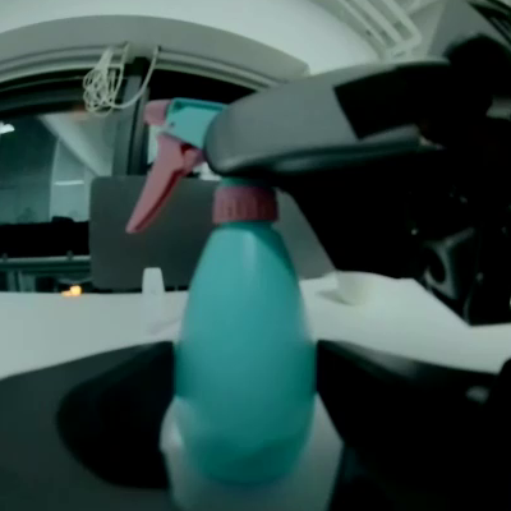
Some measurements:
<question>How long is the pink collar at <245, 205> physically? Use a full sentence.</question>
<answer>The object referred to as the pink collar at <245, 205> is roughly 29 millimeters long.</answer>
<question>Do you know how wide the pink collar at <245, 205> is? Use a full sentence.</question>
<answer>The width across the pink collar at <245, 205> works out to 16 millimeters.</answer>
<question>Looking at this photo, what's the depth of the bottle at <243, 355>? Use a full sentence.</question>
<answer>Measured from the camera, the bottle at <243, 355> is 49 millimeters away.</answer>
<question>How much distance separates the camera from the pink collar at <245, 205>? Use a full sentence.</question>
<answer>From the lens, the pink collar at <245, 205> is about 79 millimeters away.</answer>
